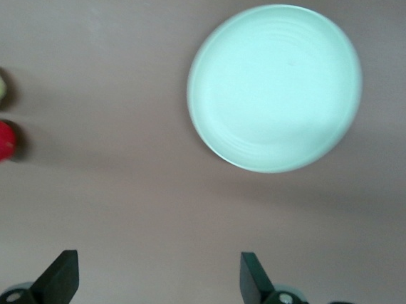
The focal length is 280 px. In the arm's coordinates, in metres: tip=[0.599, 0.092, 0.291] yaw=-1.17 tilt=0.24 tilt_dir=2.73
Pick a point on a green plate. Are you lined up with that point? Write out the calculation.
Green plate: at (275, 87)
Spot straight below the gripper: (202, 144)
Error right in the image: about 0.105 m
Error up in the image: about 0.088 m
Image right, in the arm's axes = (cos(yaw), sin(yaw)) = (cos(-1.17), sin(-1.17)) = (0.390, -0.921)
Image up, in the arm's axes = (-sin(yaw), cos(yaw)) = (0.921, 0.390)
Move = error right * image right + error up * image up = 0.105 * (0.390, -0.921) + 0.088 * (0.921, 0.390) = (0.122, -0.062) m
Target = tip + move = (0.599, 0.092) + (0.122, -0.062) = (0.721, 0.030) m
Distance to move = sqrt(0.122^2 + (-0.062)^2) = 0.137 m
Lined up (within 0.02 m)? 0.137 >= 0.02, so no
